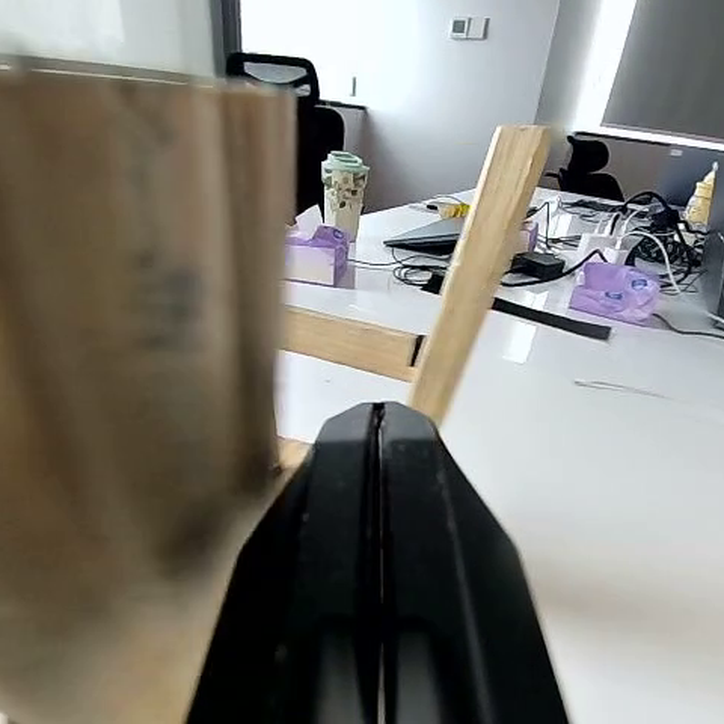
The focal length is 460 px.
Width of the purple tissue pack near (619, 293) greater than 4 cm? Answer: Yep.
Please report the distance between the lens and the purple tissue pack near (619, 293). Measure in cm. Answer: 71.4 cm.
